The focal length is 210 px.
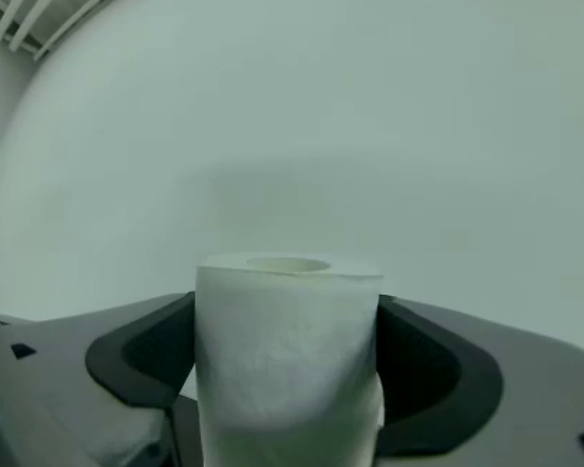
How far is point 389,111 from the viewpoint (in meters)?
0.20

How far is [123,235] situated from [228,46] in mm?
325

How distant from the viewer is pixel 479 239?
17.7cm

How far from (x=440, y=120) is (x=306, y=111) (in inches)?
6.13

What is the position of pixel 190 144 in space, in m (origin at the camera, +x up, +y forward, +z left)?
(0.110, 0.243, 0.132)

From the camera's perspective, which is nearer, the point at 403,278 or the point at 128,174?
the point at 403,278

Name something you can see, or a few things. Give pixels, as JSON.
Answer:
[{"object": "toilet paper roll", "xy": [287, 390]}]

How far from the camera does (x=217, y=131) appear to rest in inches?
9.35

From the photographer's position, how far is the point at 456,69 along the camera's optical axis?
0.19m

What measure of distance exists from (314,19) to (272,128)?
21.2 cm

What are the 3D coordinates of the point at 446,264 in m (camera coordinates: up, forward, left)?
(-0.034, 0.182, -0.144)

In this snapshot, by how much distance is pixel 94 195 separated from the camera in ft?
0.88

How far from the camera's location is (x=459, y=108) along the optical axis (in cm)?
18.7

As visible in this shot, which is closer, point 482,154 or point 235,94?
point 482,154

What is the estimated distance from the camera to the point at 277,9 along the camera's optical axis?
0.771ft

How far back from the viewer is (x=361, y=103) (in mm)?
208

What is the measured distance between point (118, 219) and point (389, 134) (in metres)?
0.37
